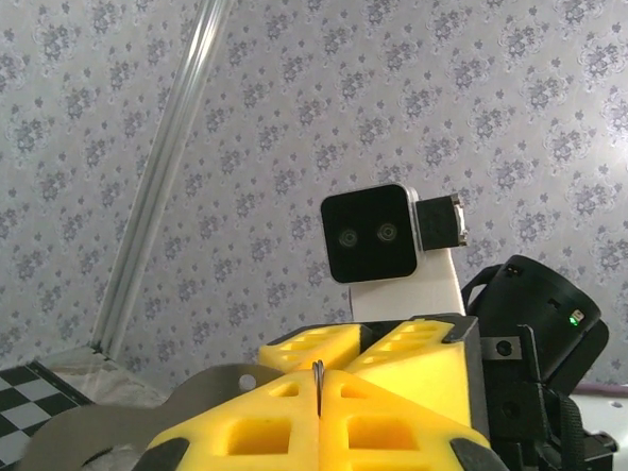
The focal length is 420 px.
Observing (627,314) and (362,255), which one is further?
(627,314)

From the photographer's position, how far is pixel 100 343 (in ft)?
2.726

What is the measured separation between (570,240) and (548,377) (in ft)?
1.563

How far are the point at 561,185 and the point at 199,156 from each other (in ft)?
2.048

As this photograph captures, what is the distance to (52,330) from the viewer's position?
0.728m

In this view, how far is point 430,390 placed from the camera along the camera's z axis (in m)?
0.104

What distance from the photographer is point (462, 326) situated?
13.5 centimetres

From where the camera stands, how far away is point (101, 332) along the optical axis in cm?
82.9

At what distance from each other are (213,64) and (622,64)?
67.2 centimetres

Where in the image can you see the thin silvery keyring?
[317,375]

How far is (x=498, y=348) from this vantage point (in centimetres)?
16.6

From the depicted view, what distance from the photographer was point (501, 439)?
0.150 meters

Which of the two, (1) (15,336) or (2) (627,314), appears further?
(1) (15,336)

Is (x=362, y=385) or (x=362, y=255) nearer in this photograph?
(x=362, y=385)

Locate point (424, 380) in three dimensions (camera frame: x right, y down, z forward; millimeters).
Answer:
(28, 36, 104)

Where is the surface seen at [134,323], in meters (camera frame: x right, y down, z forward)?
(-0.368, 0.181, 0.846)

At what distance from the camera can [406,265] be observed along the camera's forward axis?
0.604 ft

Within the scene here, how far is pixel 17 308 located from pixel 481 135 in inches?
30.75
